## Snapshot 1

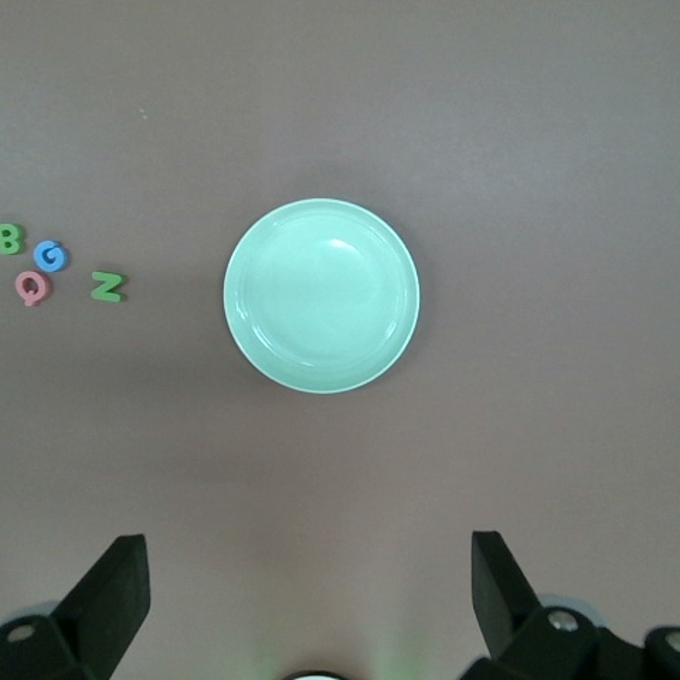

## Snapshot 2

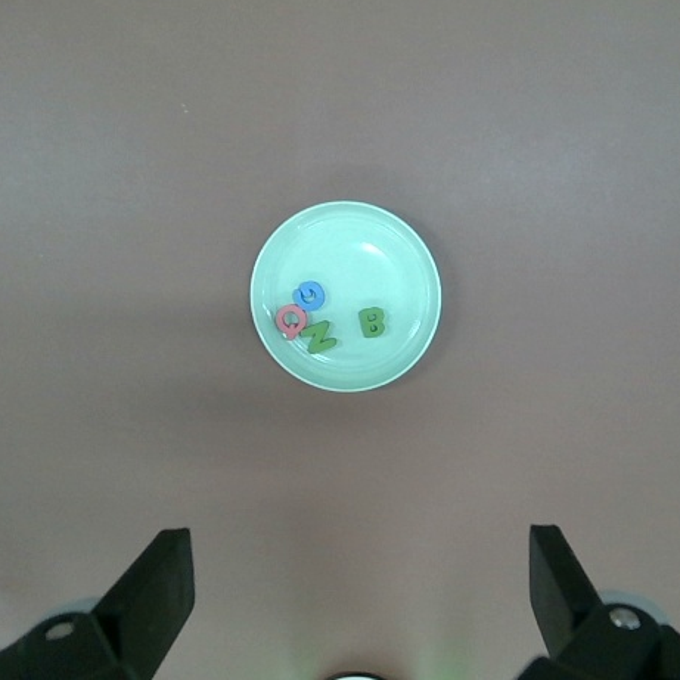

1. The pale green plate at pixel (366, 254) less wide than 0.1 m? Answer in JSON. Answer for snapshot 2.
{"value": false}
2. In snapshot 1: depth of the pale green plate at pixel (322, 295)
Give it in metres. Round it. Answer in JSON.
{"value_m": 0.58}
